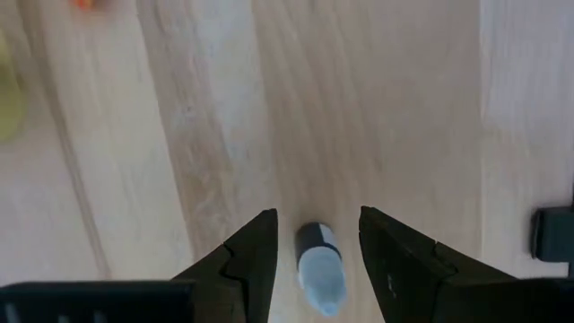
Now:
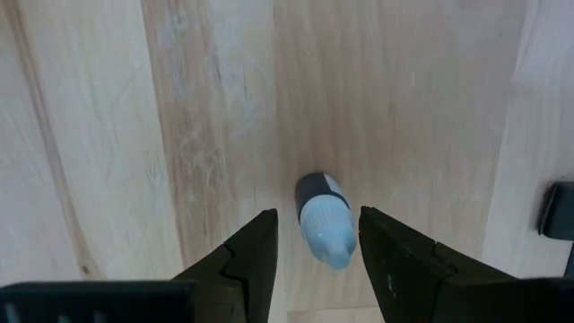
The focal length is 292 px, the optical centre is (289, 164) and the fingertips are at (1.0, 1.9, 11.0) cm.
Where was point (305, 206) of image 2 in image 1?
[302, 257]
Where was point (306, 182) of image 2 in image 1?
[304, 233]
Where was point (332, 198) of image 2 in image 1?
[326, 250]
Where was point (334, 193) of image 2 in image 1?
[327, 244]
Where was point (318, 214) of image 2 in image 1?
[313, 265]
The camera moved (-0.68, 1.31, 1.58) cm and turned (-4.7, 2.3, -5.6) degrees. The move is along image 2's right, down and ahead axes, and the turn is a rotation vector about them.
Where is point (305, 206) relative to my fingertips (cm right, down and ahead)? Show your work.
Same point in image 1: (302, 257)
Lens distortion: small
With the camera's turn undone = (302, 257) rotated by (4.7, -2.3, 5.6) degrees = (282, 231)
Shift in y = 231 − 206 = 25 px
Pixels from centre = 231 − 164 = 67 px
Depth = (focal length × move down − pixels from centre × move ahead) ÷ shift = (292 × 1.31 − 67 × 1.58) ÷ 25 = (382.52 − 105.86) ÷ 25 = 276.66 ÷ 25 = 11.1 cm
Right of the camera = (x − centre x) × depth ÷ focal length = (305 − 289) × 11.1 ÷ 292 = 0.6 cm
Down from the camera = (y − centre y) × depth ÷ focal length = (206 − 164) × 11.1 ÷ 292 = 1.6 cm
Offset = (right, down, depth) − fingertips = (0.6, 1.6, 11.1) − (1.0, 1.9, 11.0) = (-0.4, -0.3, 0.1) cm
Between the fingers? yes
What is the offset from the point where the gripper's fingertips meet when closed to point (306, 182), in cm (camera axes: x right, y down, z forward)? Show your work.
Same point in image 1: (304, 233)
Lens distortion: small
With the camera's turn undone = (304, 233) rotated by (4.7, -2.3, 5.6) degrees = (287, 209)
Shift in y = 209 − 182 = 27 px
Pixels from centre = 209 − 164 = 45 px
Depth = (focal length × move down − pixels from centre × move ahead) ÷ shift = (292 × 1.31 − 45 × 1.58) ÷ 27 = (382.52 − 71.1) ÷ 27 = 311.42 ÷ 27 = 11.5 cm
Right of the camera = (x − centre x) × depth ÷ focal length = (306 − 289) × 11.5 ÷ 292 = 0.7 cm
Down from the camera = (y − centre y) × depth ÷ focal length = (182 − 164) × 11.5 ÷ 292 = 0.7 cm
Offset = (right, down, depth) − fingertips = (0.7, 0.7, 11.5) − (1.0, 1.9, 11.0) = (-0.3, -1.2, 0.5) cm
Between the fingers? maybe
